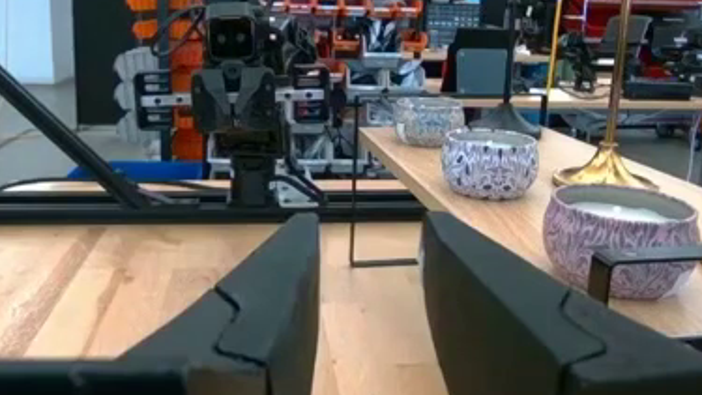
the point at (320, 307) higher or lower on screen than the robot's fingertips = lower
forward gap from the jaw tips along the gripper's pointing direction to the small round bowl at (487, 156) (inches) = 9.8
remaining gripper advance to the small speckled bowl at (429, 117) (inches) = 15.4
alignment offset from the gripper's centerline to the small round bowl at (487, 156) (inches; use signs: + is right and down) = (3.9, 3.5)
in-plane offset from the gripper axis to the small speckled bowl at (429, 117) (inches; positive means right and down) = (3.5, 4.4)
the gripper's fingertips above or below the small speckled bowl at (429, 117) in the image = below
